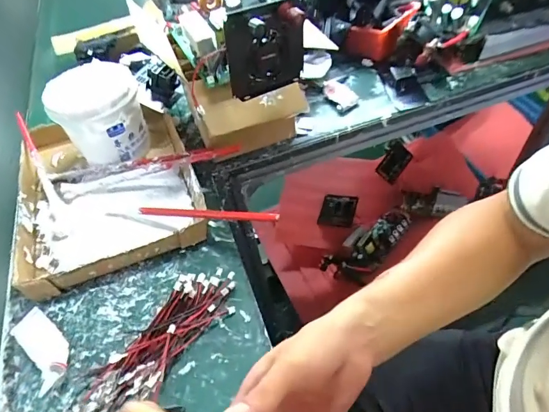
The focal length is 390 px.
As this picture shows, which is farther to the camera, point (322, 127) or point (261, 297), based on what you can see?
point (261, 297)

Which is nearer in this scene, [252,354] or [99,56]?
[252,354]

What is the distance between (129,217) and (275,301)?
2.074ft

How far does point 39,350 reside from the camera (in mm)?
428

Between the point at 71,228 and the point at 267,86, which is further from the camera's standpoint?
the point at 71,228

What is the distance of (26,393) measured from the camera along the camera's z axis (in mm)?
409

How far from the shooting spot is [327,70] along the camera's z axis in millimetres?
709

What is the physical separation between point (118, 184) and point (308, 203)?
59.6 centimetres

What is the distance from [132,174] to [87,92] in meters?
0.125

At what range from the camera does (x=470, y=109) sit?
67.9 cm

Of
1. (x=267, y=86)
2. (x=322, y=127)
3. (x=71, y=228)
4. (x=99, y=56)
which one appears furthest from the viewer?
(x=99, y=56)

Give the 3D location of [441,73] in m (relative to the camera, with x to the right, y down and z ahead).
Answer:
(0.278, -0.221, 0.649)

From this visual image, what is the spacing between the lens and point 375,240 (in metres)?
0.972

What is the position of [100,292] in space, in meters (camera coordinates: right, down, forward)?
(-0.213, 0.105, 0.478)

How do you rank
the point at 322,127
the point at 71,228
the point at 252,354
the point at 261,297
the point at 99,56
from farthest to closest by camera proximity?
the point at 261,297 > the point at 99,56 > the point at 322,127 > the point at 71,228 > the point at 252,354

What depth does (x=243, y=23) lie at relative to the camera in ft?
1.269

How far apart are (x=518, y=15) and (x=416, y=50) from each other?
161 millimetres

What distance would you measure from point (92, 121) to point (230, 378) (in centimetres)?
38.3

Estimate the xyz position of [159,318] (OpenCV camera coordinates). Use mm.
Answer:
(-125, 122, 422)

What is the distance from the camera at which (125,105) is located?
554 millimetres

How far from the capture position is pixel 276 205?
3.680 feet

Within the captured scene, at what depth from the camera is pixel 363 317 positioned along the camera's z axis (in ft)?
1.069

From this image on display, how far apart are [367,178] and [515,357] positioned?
2.138ft
